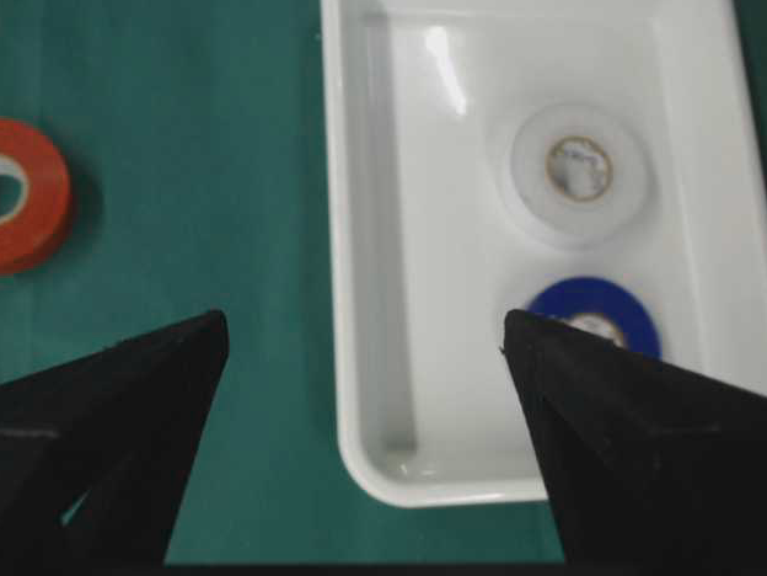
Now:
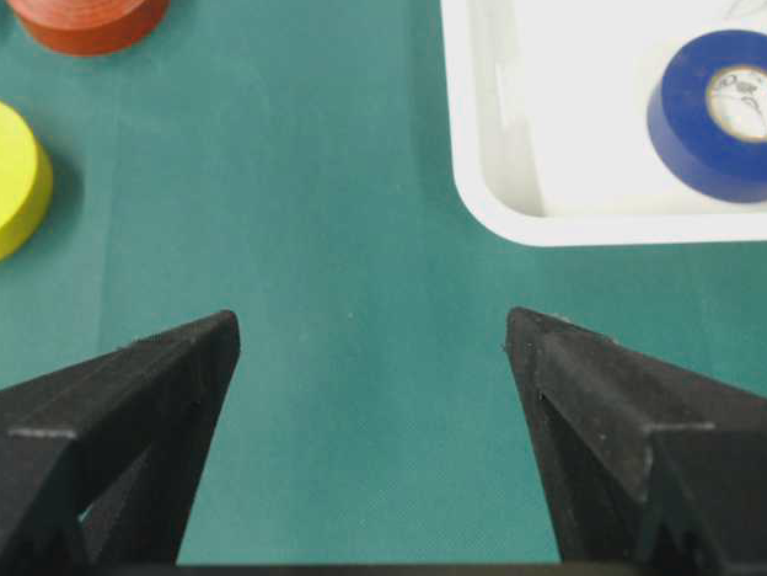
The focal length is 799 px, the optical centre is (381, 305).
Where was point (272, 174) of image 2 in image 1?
hidden
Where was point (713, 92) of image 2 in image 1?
hidden
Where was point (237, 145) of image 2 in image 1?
hidden
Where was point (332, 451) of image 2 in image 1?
out of view
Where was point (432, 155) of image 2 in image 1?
[320, 381]
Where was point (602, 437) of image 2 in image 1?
on the gripper
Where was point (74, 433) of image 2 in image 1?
on the gripper
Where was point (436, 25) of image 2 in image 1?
[328, 246]
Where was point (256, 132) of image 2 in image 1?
hidden
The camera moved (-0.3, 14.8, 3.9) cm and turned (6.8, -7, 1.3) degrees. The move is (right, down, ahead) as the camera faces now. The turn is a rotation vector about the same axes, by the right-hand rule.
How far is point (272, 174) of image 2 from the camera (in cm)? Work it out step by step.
In image 1: hidden, so can't triangulate
Depth by eye ≈ 34.0 cm
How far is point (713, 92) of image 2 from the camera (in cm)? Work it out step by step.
In image 1: hidden, so can't triangulate
Depth by eye ≈ 33.4 cm
